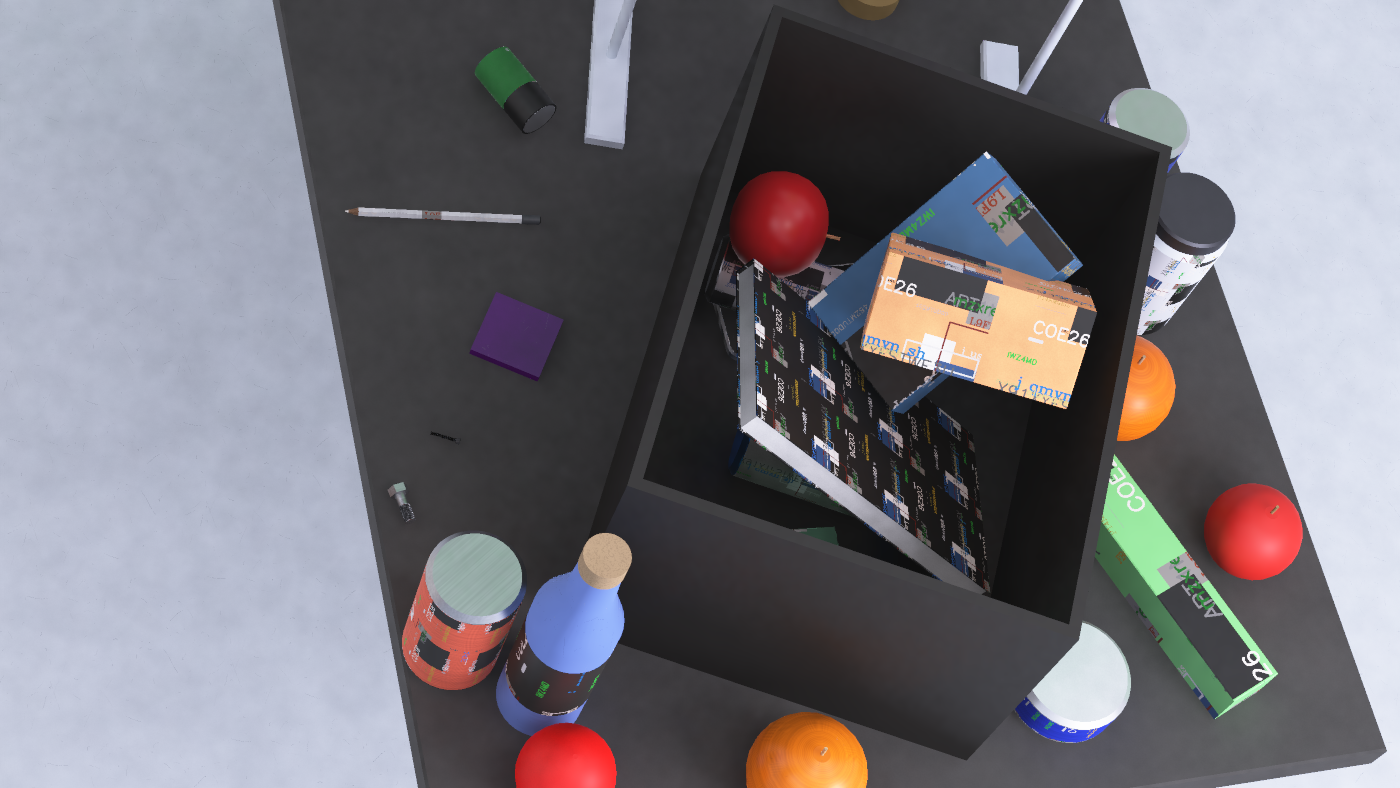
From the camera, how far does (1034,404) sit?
6.319 ft

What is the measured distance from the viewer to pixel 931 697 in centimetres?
171.8

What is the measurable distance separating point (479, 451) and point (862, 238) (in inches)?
14.29

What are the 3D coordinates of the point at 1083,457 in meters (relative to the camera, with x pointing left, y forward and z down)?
(-0.258, 1.715, 0.043)

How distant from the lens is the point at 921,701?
1726mm

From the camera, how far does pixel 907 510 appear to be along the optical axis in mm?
1722

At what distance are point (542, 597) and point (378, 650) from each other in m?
0.884

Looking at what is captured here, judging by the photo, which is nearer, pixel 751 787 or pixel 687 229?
pixel 751 787

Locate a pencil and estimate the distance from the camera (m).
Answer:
(446,215), 1.890 m

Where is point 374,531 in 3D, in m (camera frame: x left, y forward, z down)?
(0.227, 1.779, 0.096)

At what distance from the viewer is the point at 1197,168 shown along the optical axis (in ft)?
9.760

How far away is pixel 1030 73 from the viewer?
6.512ft

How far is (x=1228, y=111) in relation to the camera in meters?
3.027

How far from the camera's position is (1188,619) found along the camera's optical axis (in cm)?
184.0

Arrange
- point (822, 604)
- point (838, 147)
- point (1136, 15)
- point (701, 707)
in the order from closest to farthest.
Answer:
point (822, 604)
point (701, 707)
point (838, 147)
point (1136, 15)

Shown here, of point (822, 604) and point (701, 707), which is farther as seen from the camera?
point (701, 707)

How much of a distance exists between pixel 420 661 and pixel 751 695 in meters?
0.237

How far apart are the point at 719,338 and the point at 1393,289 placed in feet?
4.341
